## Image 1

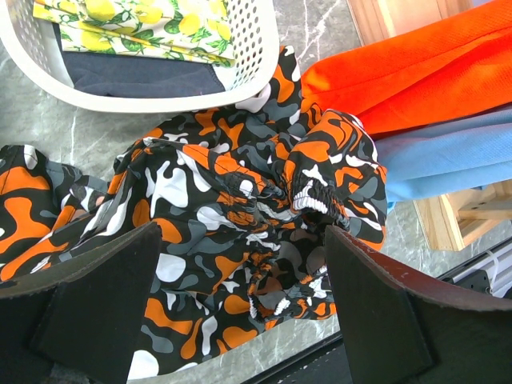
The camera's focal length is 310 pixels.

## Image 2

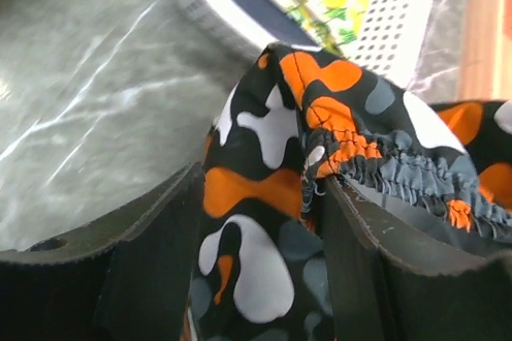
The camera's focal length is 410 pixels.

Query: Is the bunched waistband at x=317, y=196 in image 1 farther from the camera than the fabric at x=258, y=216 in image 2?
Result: yes
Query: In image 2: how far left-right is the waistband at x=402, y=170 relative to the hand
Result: right: 5.0 cm
